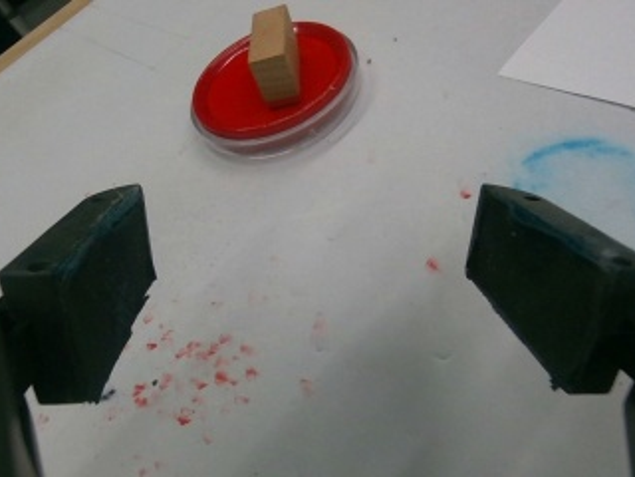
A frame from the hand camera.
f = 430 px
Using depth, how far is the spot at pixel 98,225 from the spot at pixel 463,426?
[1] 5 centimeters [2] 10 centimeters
2
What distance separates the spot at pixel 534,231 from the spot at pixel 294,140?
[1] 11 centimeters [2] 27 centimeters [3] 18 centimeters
1
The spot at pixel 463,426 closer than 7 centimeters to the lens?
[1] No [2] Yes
1
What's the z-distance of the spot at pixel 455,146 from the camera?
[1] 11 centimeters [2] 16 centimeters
2
